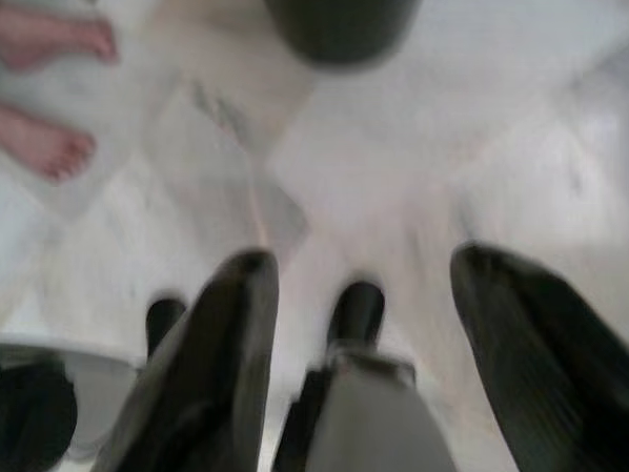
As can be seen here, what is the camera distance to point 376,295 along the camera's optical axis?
2.139 feet

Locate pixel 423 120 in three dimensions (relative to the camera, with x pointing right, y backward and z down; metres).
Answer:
(0.171, -0.669, -0.184)

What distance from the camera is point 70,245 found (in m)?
0.71

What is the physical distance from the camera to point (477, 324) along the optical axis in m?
0.09

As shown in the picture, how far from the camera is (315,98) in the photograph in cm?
68.7

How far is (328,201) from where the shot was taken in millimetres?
674

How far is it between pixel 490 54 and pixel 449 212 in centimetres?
26.0

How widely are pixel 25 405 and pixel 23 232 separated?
52.1 cm

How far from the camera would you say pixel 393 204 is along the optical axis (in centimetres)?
66.6

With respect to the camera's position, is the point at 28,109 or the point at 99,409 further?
the point at 28,109

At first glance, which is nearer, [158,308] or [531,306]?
[531,306]

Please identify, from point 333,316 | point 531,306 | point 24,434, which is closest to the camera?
point 531,306

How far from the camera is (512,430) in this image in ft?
0.25

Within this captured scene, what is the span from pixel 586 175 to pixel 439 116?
24.1cm

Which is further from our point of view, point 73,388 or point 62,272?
point 62,272

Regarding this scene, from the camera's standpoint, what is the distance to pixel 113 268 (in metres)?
0.70

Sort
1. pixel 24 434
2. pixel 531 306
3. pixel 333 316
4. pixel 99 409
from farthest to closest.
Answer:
1. pixel 333 316
2. pixel 99 409
3. pixel 24 434
4. pixel 531 306

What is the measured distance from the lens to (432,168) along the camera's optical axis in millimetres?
665

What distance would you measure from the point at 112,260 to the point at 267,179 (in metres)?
0.29

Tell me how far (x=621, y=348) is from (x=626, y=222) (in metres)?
0.72

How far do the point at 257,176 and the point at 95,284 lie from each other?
1.058 ft

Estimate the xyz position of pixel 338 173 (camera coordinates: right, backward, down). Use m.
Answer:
(0.036, -0.676, -0.100)

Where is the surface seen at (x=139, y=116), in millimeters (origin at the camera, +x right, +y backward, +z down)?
(-297, -711, -203)
